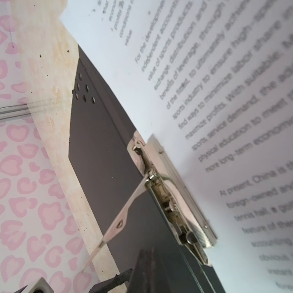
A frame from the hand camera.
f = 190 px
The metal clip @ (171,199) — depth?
The depth is 120 mm.
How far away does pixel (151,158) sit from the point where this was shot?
The camera is 122 mm from pixel (151,158).
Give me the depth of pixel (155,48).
The camera is 97 mm from pixel (155,48).
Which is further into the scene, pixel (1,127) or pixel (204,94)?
The farther one is pixel (1,127).
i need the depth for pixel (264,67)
I'd say 62 mm.
